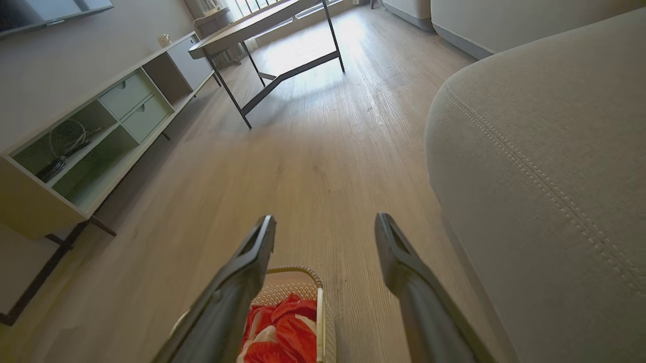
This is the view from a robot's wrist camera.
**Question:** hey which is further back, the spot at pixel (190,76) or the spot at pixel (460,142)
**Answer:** spot at pixel (190,76)

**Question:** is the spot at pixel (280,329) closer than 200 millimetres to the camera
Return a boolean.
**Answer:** false

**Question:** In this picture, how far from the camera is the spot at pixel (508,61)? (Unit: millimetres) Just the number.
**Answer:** 349

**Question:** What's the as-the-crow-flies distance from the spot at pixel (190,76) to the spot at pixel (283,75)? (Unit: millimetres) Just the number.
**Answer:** 906

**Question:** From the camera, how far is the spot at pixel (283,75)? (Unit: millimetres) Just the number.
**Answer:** 1554

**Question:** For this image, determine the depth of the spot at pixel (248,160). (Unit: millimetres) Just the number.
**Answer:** 1199

